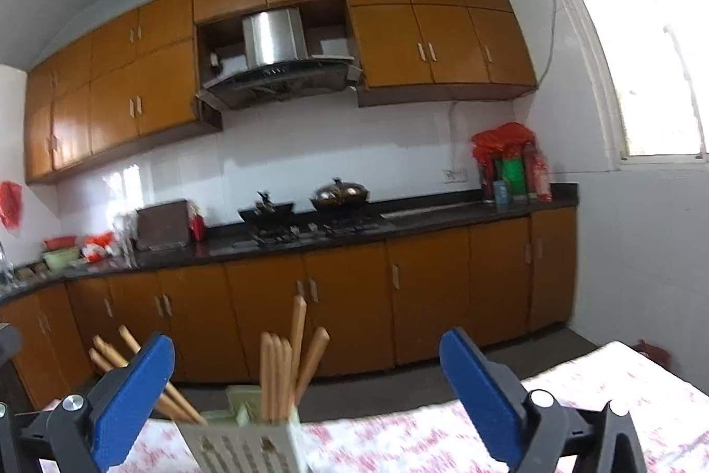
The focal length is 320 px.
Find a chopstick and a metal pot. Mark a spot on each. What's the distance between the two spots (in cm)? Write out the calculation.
Chopstick: at (188, 408), depth ≈ 26.1 cm
Metal pot: at (338, 194), depth ≈ 151.4 cm
Gap in the image plane ≈ 45.9 cm
Depth gap = 151.4 - 26.1 = 125.3 cm
Total distance = sqrt(gap in the image plane^2 + depth gap^2) = sqrt(45.9^2 + 125.3^2) = 133.4 cm
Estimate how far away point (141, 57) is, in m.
1.48
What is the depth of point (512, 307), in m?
1.36
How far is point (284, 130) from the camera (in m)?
1.85
